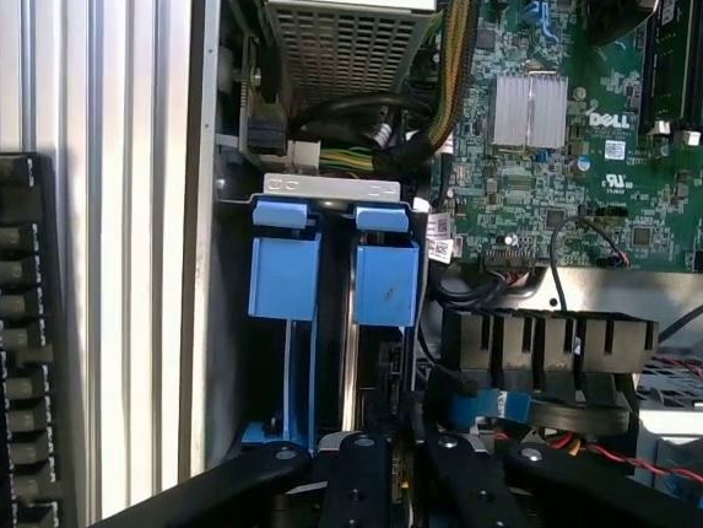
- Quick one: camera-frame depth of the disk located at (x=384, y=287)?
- 16.0 cm
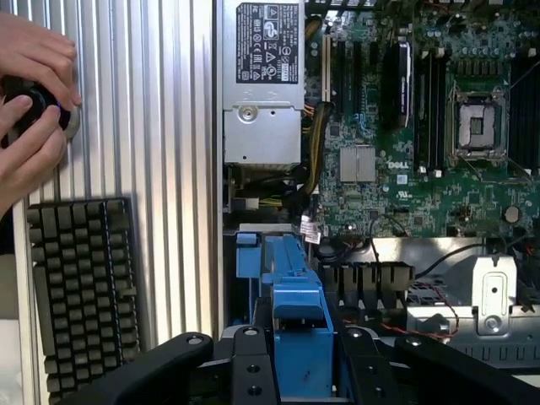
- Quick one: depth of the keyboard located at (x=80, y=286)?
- 41.3 cm
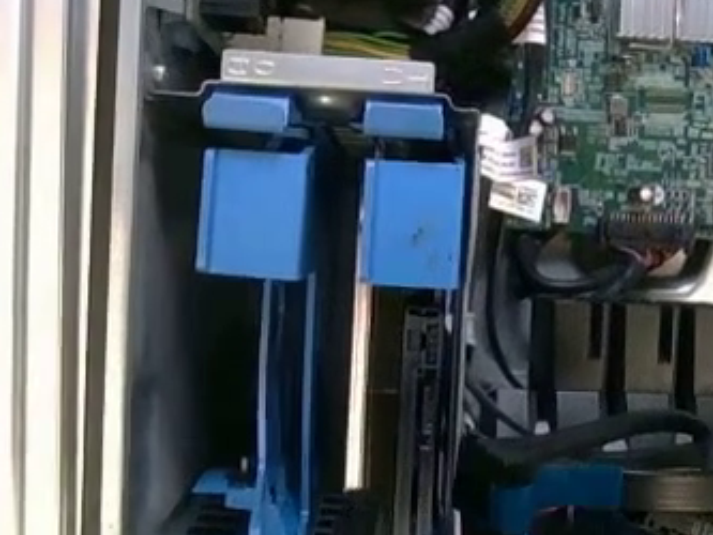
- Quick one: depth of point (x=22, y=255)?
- 34.6 cm
